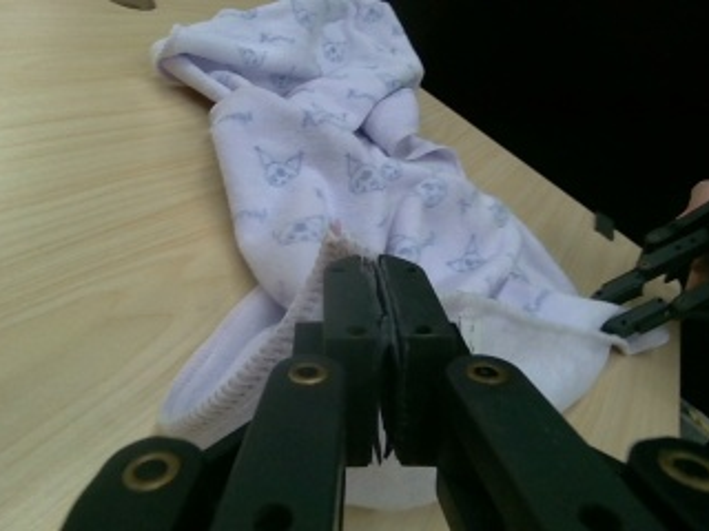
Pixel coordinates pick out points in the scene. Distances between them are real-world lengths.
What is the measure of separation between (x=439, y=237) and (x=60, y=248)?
0.617ft

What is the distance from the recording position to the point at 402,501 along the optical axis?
178mm

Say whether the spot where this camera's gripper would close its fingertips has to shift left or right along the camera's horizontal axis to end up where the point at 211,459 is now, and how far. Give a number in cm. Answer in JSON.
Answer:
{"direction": "left", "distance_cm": 2.1}

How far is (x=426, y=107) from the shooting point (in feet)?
1.683

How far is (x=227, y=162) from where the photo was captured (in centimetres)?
24.6

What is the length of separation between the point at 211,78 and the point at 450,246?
182mm

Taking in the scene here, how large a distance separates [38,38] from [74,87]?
0.056 meters

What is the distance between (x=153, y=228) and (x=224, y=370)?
0.276 feet

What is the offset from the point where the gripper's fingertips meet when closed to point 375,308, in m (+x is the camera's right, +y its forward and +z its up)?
(0.002, -0.024, 0.000)

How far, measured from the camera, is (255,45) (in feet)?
0.999

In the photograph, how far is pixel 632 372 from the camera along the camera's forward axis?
1.083 ft

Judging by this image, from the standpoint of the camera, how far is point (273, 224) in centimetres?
22.8

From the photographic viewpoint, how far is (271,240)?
0.220 meters

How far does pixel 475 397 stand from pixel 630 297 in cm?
33.8

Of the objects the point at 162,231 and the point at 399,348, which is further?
the point at 162,231

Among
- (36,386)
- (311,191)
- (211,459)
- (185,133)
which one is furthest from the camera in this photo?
(185,133)

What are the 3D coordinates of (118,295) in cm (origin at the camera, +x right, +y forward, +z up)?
(-9.8, 19.3, -1.2)

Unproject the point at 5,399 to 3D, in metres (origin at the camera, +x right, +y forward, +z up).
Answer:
(-0.113, 0.148, -0.044)

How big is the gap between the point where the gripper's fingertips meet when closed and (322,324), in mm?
32

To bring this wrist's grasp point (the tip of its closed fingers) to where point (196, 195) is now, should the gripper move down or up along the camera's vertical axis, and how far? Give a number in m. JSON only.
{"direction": "up", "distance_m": 0.045}

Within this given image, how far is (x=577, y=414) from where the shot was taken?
27.4 cm

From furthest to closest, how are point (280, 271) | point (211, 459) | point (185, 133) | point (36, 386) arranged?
point (185, 133)
point (280, 271)
point (36, 386)
point (211, 459)

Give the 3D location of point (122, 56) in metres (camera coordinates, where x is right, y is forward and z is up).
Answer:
(-0.160, 0.321, 0.145)

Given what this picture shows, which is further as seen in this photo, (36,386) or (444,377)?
(36,386)

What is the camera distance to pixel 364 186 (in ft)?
0.867

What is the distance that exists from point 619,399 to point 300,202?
22.9 cm
